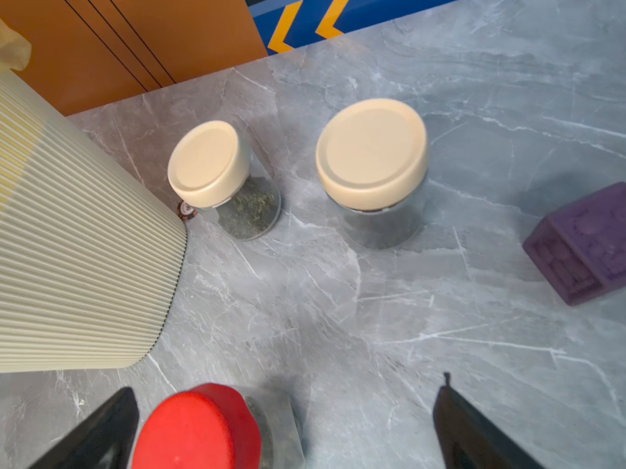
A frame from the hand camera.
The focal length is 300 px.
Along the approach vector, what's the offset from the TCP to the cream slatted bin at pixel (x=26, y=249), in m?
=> 0.131 meters along the approach axis.
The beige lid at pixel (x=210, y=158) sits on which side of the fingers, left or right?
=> The beige lid at pixel (x=210, y=158)? left.
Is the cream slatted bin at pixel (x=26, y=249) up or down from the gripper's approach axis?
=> You'd move down.
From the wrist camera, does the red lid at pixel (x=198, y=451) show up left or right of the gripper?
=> Pretty sure it's left.
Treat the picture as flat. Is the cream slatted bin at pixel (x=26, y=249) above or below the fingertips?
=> In the picture, the cream slatted bin at pixel (x=26, y=249) is above the fingertips.
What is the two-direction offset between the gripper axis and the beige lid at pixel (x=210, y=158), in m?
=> The gripper should go 0.074 meters left and 0.020 meters up.
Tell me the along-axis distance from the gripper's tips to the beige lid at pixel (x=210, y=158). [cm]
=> 22.0 centimeters forward.
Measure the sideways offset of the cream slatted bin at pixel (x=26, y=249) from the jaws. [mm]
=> Probably 196 millimeters left.
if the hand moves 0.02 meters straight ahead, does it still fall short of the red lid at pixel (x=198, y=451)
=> yes
